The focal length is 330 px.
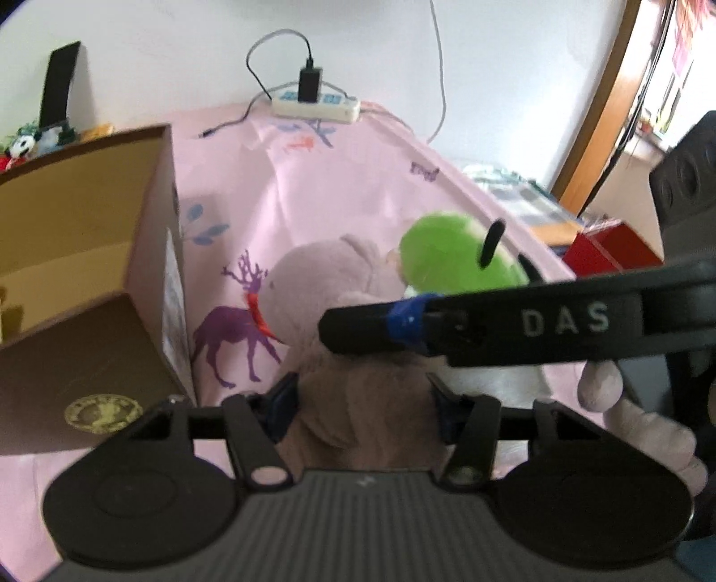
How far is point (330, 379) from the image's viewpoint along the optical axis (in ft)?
0.431

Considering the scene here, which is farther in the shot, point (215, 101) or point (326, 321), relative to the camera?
point (215, 101)

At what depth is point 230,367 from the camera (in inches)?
7.80

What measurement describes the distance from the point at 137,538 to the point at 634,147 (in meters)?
2.207

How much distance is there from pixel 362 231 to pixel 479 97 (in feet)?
2.428

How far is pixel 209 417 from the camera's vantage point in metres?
0.086

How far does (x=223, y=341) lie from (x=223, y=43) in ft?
1.890

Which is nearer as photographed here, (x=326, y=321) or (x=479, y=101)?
(x=326, y=321)

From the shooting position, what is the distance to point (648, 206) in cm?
162.2

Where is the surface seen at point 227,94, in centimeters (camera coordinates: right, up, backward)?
(-27.7, 39.9, -52.2)

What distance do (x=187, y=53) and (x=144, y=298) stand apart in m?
0.599

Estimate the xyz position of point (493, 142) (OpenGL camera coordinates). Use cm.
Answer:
(39.8, 49.3, -92.7)

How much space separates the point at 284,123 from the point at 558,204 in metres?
0.656

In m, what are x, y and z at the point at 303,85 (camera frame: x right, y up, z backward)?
(-0.115, 0.372, -0.493)

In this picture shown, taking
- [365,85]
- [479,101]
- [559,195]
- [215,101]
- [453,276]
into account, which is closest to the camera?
[453,276]

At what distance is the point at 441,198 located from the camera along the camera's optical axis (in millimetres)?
411

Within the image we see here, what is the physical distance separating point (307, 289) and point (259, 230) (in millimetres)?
163

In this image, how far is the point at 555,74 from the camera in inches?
30.92

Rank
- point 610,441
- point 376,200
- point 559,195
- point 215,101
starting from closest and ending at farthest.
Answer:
1. point 610,441
2. point 376,200
3. point 215,101
4. point 559,195

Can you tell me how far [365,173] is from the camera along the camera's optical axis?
1.372 ft

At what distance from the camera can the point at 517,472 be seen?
5.7cm

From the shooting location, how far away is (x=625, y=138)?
1082 millimetres

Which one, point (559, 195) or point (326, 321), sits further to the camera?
point (559, 195)
